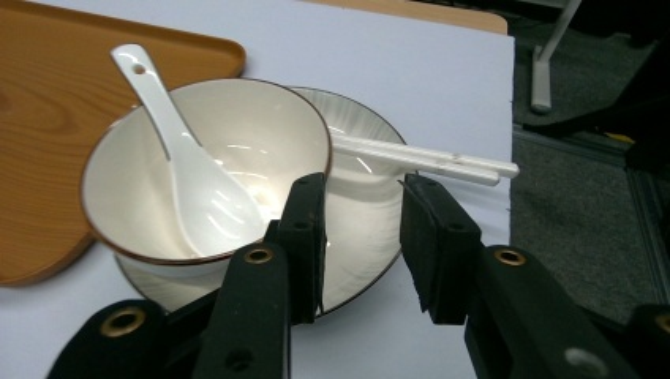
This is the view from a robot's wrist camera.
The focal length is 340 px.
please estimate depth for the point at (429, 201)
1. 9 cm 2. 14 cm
1
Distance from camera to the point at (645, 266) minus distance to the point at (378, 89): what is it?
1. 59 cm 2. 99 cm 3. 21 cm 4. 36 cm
1
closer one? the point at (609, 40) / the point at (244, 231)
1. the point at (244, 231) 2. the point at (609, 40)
1
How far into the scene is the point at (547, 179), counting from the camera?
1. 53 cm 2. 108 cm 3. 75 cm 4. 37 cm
2
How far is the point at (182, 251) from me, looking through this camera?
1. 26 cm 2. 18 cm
2
